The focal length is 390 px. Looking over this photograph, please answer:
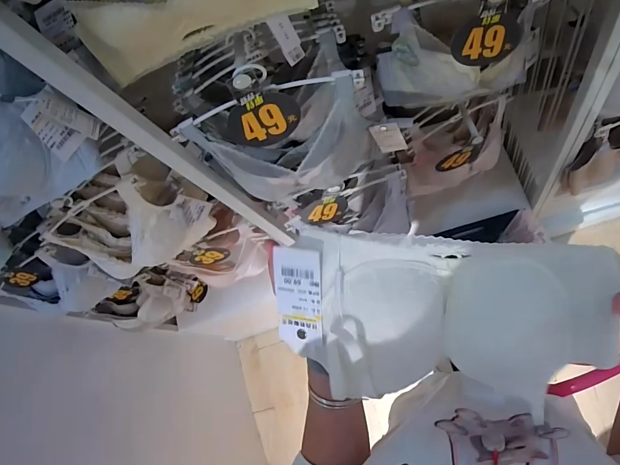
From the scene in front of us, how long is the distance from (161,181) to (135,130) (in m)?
0.199

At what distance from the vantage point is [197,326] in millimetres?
1344

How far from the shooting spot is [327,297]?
1.069ft

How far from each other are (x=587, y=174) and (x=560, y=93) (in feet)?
0.764

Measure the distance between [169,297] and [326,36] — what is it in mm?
778

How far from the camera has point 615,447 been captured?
283 millimetres

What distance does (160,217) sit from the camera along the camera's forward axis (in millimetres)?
636

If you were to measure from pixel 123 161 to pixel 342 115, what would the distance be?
0.347 m

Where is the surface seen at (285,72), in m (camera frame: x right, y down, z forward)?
(-0.055, -0.276, 0.628)

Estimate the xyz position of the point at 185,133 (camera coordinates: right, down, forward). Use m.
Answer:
(-0.178, -0.142, 0.512)

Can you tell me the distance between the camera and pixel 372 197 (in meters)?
0.854

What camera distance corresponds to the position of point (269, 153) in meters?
0.588

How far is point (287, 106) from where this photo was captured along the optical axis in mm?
492

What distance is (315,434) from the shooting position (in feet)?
1.294

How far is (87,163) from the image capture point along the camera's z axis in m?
0.414

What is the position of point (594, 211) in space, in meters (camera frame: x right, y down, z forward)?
(1.069, -0.128, 1.185)

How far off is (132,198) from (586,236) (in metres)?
1.531
